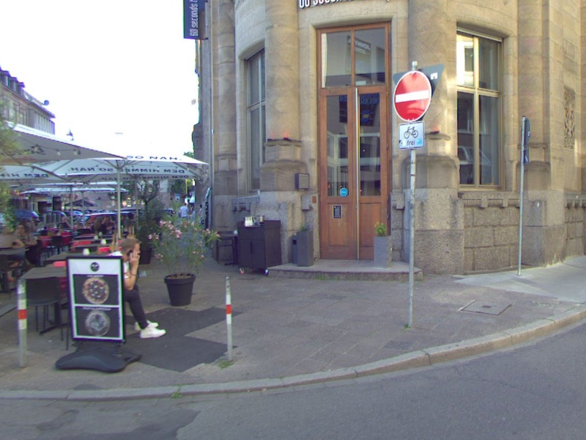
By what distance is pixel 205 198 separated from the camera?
1853cm

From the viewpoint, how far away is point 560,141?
1217 centimetres

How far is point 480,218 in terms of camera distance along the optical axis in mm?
10976

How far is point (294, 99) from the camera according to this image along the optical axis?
1135cm

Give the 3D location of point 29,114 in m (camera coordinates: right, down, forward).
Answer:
(-36.90, -14.31, 74.06)

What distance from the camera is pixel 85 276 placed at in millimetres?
5487

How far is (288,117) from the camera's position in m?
11.3

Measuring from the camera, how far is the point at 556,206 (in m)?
11.9

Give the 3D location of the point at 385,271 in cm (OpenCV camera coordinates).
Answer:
(178, 94, 957)

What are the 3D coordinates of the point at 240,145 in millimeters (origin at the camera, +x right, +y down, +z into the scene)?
(-1424, -1952, 13943)

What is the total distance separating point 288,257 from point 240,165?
3.91 m

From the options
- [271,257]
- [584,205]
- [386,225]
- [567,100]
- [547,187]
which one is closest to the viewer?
[386,225]

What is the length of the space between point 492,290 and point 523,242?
2.45 meters

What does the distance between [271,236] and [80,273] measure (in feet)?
18.0

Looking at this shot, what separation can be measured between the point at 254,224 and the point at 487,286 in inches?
199

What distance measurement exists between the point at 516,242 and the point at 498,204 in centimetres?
114

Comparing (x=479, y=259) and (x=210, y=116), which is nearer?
(x=479, y=259)

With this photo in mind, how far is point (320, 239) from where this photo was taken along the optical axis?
11.5 metres

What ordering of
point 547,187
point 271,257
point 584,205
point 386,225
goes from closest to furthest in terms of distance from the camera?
point 386,225
point 271,257
point 547,187
point 584,205

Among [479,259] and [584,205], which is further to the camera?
[584,205]

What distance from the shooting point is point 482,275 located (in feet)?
32.4

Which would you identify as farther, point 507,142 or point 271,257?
point 507,142

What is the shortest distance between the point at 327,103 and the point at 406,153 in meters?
2.15
